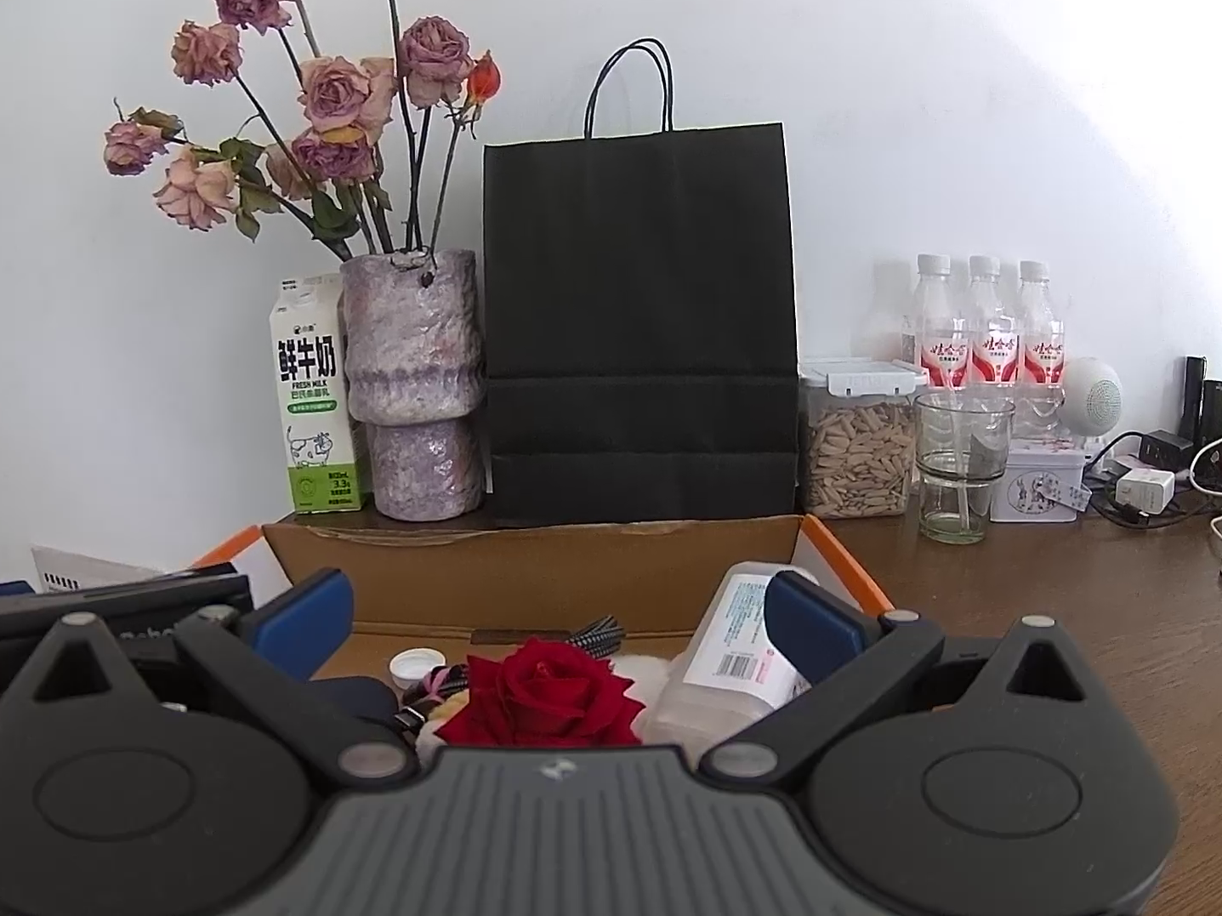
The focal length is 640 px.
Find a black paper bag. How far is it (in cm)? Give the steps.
Location: (639, 329)
Endpoints: (487, 282), (792, 275)
Size in pixels = √((792 - 487)² + (282 - 275)²) = 305 px
Real size ≈ 24.7 cm
Depth = focal length · real size / size in pixels = 640 · 24.7 / 305 = 51.8 cm
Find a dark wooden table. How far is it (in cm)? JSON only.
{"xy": [1071, 601], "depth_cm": 30.6}
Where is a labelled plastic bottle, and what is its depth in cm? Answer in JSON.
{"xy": [730, 661], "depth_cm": 19.6}
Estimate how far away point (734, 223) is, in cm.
46.5
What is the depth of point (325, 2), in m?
0.587
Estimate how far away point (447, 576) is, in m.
0.356
